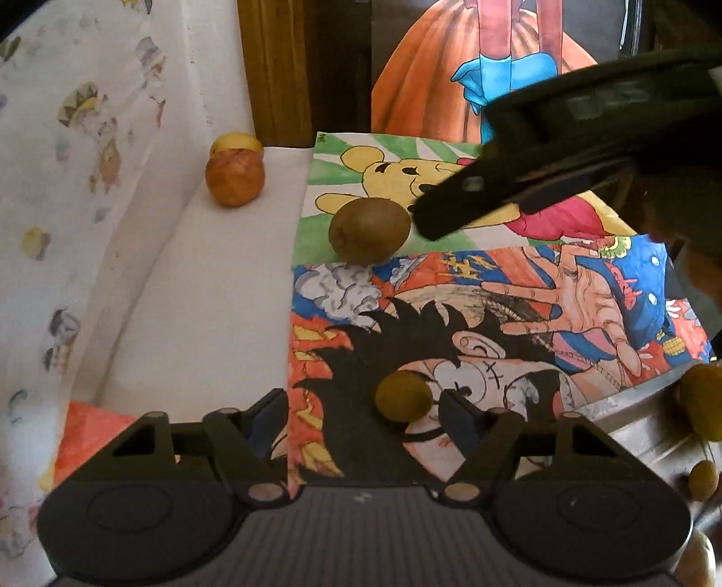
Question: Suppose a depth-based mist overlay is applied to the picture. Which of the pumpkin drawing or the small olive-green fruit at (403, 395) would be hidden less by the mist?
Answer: the small olive-green fruit

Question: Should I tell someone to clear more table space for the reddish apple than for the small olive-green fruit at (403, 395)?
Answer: yes

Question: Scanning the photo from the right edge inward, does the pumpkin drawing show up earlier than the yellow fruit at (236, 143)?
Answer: yes

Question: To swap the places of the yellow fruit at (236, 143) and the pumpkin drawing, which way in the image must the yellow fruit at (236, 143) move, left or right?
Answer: right

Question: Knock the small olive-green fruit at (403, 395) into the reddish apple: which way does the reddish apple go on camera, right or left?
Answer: left

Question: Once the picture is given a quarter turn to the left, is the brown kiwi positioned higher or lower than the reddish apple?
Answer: higher

